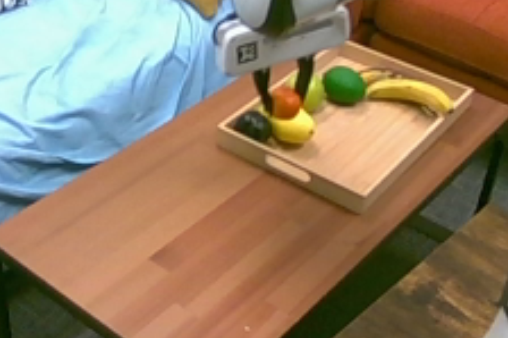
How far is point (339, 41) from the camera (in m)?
1.306
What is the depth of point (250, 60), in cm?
127.1
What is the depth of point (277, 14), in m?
1.066
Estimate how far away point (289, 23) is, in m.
1.073
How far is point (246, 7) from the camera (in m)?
1.092
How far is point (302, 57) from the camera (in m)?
1.301
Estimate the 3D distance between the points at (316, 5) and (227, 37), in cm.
18.1
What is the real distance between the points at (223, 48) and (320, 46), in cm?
15.4
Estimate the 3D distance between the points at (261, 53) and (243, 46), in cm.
3.2
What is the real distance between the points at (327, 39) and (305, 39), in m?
0.038
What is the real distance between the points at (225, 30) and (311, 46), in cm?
13.7
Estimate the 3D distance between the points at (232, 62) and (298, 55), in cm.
10.3
